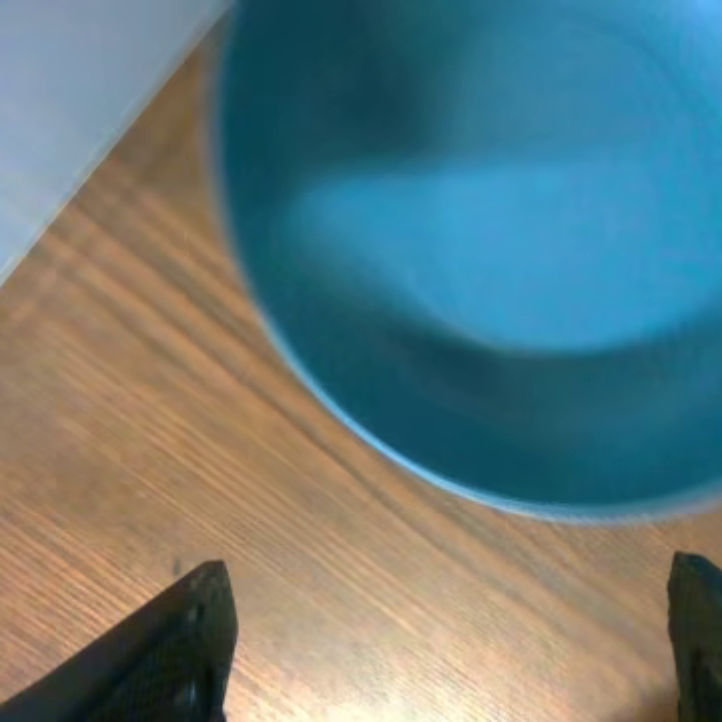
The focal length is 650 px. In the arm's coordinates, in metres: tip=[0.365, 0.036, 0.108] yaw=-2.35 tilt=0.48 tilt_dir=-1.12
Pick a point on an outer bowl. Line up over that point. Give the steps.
Outer bowl: pixel (586, 203)
Spot straight below the gripper: (373, 472)
Offset right in the picture ≈ 0.071 m
Offset up in the picture ≈ 0.091 m
Picture right, in the arm's axes = (cos(yaw), sin(yaw)) = (cos(-2.35), sin(-2.35)) = (-0.703, -0.711)
Picture up, in the arm's axes = (-sin(yaw), cos(yaw)) = (0.711, -0.703)
Move = offset right · picture right + offset up · picture up = 0.071 · (-0.703, -0.711) + 0.091 · (0.711, -0.703) = (0.015, -0.114) m
New position = tip + move = (0.365, 0.036) + (0.015, -0.114) = (0.380, -0.078) m
Distance to move = √(0.015² + (-0.114)²) = 0.115 m
Lined up to begin with (within 0.02 m)? 0.115 ≥ 0.02, so no
